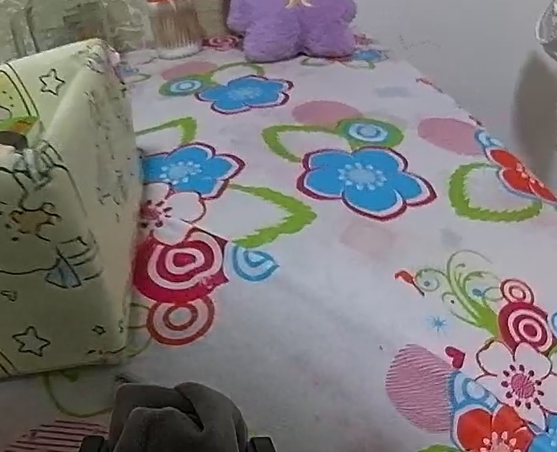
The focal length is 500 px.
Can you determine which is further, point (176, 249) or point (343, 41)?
point (343, 41)

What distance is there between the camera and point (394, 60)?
1.612 feet

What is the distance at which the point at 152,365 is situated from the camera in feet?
0.601

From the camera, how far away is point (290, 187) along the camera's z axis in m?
0.285

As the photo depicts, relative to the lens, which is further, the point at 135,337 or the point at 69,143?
the point at 135,337

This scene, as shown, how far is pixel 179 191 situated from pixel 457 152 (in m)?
0.186

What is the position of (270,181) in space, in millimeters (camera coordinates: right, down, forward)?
(-5, -26, 293)

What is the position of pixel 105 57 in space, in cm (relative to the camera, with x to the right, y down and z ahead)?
(-8.2, -8.9, 23.0)

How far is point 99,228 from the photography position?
162 mm

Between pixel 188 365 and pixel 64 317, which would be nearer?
pixel 64 317

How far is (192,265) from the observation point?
23.3cm

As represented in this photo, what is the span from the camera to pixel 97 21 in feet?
1.511

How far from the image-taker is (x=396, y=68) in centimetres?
47.0

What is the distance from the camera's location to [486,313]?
0.659ft

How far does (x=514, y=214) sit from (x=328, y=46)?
11.76 inches

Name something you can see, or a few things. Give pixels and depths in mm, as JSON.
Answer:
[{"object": "small jar", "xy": [174, 22], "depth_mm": 517}]

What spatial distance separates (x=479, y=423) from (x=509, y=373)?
0.029 meters

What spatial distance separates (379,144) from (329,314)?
16.4 cm
